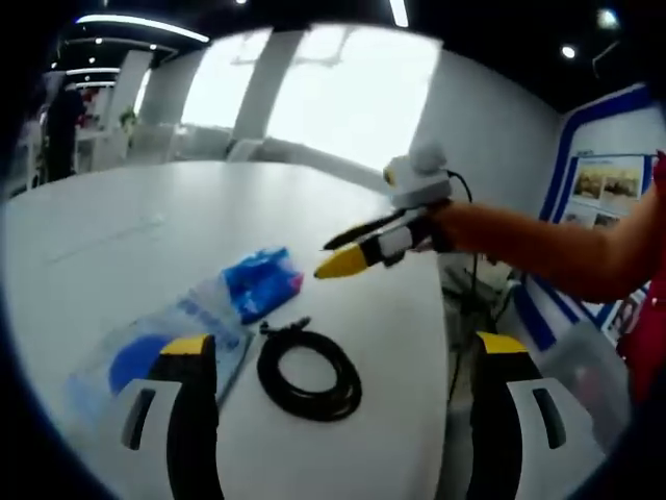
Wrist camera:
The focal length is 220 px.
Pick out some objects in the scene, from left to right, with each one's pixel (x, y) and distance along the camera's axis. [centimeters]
1. blue plastic package: [264, 280]; 29.6 cm
2. coiled black cable: [336, 403]; 17.1 cm

